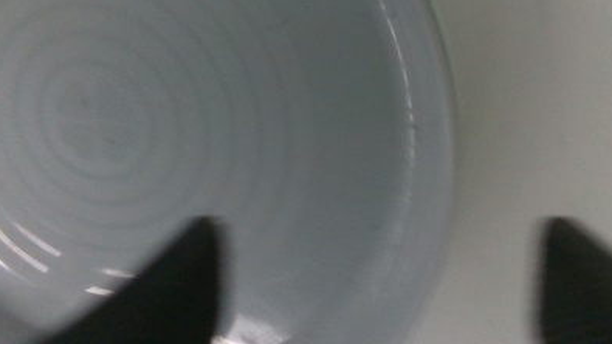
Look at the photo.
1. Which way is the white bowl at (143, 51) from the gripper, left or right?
left
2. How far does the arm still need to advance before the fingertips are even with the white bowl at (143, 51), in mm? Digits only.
69
